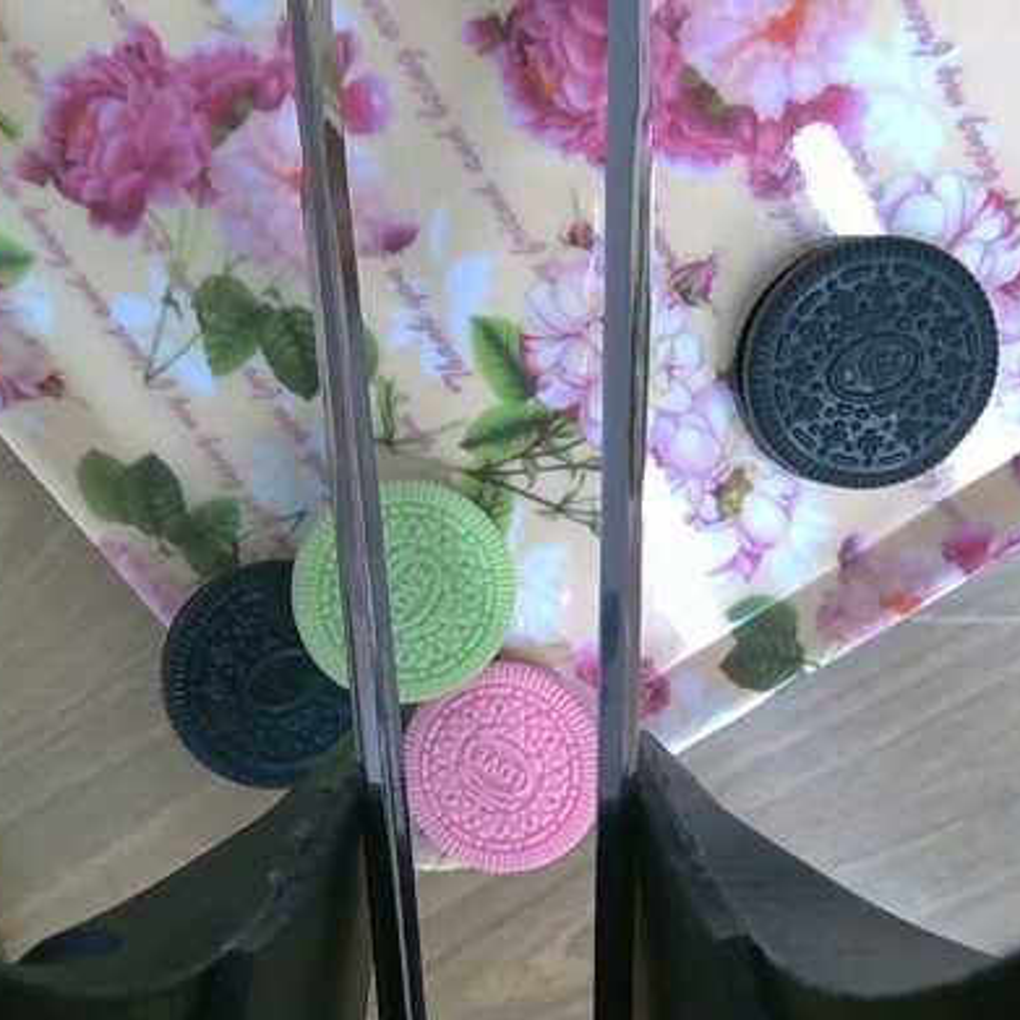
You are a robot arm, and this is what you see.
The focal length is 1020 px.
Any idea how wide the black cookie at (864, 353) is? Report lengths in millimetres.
48mm.
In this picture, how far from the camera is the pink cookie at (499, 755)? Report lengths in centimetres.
21.5cm.
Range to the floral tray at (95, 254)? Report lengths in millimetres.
195mm.
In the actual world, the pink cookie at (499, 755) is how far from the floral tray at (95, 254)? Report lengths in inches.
5.0in.
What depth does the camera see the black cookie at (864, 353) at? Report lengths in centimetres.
18.4cm.
